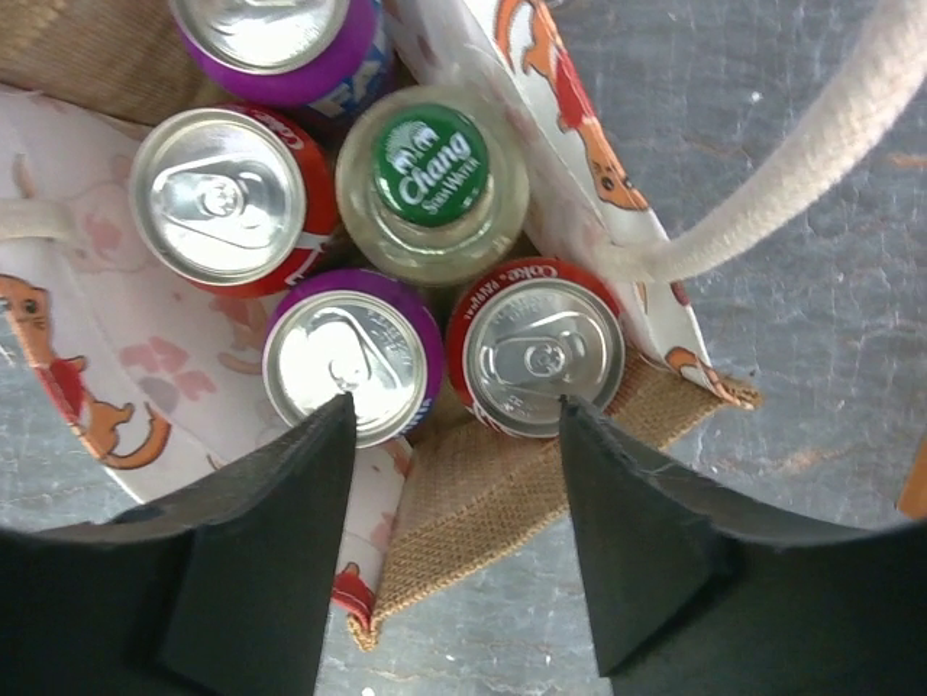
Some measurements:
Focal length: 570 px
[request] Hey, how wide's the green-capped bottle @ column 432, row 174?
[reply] 2.3 inches
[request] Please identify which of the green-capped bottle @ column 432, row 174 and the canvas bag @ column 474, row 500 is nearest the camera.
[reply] The green-capped bottle
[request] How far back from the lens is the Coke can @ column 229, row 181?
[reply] 6.7 inches
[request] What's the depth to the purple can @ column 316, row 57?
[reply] 6.6 inches
